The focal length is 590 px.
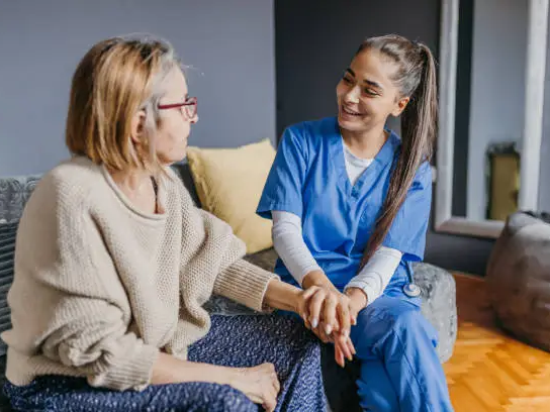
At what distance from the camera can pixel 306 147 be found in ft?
5.13

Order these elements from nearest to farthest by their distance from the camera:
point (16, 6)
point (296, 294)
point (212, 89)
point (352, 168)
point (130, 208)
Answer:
point (130, 208), point (296, 294), point (352, 168), point (16, 6), point (212, 89)

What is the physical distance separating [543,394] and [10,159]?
79.6 inches

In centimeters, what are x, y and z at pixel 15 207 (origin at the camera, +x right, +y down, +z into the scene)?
(-74, 0, 167)

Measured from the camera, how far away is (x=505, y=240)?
2479 mm

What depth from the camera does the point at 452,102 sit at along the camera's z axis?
306 centimetres

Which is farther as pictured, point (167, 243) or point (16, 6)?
point (16, 6)

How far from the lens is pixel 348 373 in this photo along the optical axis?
138cm

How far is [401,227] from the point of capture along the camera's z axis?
4.94ft

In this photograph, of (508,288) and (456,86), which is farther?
(456,86)

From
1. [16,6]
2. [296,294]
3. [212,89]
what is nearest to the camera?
[296,294]

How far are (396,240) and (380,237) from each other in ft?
0.14

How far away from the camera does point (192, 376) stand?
40.3 inches

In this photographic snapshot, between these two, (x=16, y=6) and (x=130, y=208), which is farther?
(x=16, y=6)

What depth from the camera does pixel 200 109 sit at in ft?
8.73

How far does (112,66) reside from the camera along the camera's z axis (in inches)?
36.9

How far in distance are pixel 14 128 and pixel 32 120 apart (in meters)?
0.07

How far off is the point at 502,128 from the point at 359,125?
1.64 metres

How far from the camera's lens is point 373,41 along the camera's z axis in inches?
59.7

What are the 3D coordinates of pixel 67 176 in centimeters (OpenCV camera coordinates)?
(-33, -5, 94)

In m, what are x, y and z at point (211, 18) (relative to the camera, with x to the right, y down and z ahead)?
(-0.28, -0.83, 2.63)

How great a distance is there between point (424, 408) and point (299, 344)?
0.29 meters

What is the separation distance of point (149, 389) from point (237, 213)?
127 centimetres
